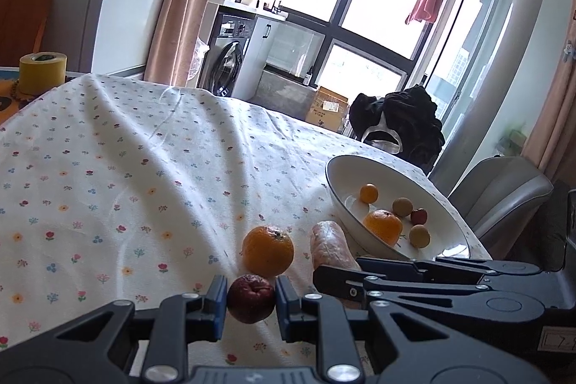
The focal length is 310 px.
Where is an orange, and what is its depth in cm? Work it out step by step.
Pixel: (266, 246)
Opposite edges: (242, 252), (293, 252)
Apparent span = 293 - 242 = 51 px
Actual span ~ 3.7 cm
Distance = focal length * actual span / apparent span = 310 * 3.7 / 51 = 22.5 cm
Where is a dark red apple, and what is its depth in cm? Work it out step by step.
Pixel: (250, 302)
Opposite edges: (250, 274), (250, 323)
Apparent span = 323 - 274 = 49 px
Actual span ~ 2.2 cm
Distance = focal length * actual span / apparent span = 310 * 2.2 / 49 = 13.9 cm
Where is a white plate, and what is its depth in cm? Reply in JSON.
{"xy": [347, 172], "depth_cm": 37.7}
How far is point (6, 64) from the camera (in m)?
0.652
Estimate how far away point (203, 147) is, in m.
0.363
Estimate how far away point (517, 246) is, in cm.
100.6
